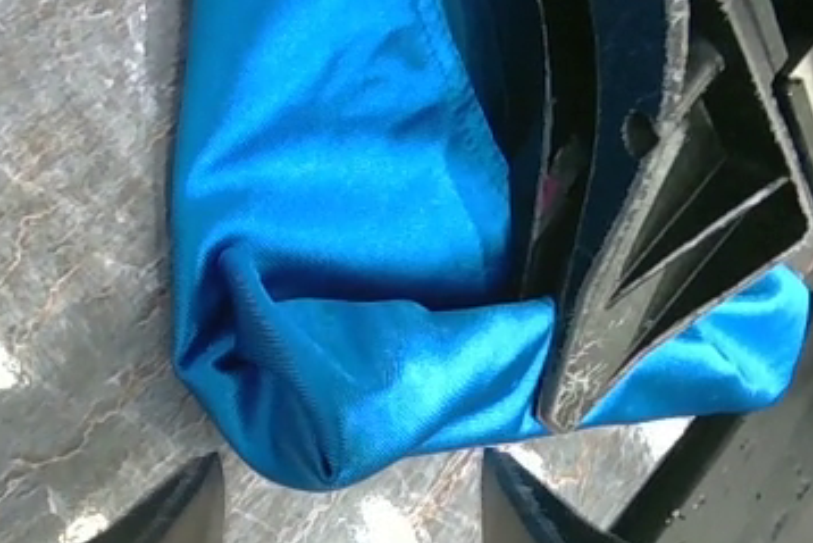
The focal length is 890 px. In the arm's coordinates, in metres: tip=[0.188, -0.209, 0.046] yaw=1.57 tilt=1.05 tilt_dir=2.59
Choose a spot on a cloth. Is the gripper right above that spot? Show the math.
Cloth: at (350, 337)
Where the gripper would land: (290, 464)
Gap right in the image ≈ 0.017 m
Gap up in the image ≈ 0.023 m
Image right, in the arm's axes = (cos(yaw), sin(yaw)) = (cos(1.57), sin(1.57)) = (0.001, 1.000)
Image up, in the arm's axes = (-sin(yaw), cos(yaw)) = (-1.000, 0.001)
Move = gap right × image right + gap up × image up = 0.017 × (0.001, 1.000) + 0.023 × (-1.000, 0.001) = (-0.023, 0.017) m
Target = tip + move = (0.188, -0.209) + (-0.023, 0.017) = (0.165, -0.192) m
Distance to move = √((-0.023)² + 0.017²) = 0.029 m
Lined up (within 0.02 m)? 0.029 ≥ 0.02, so no
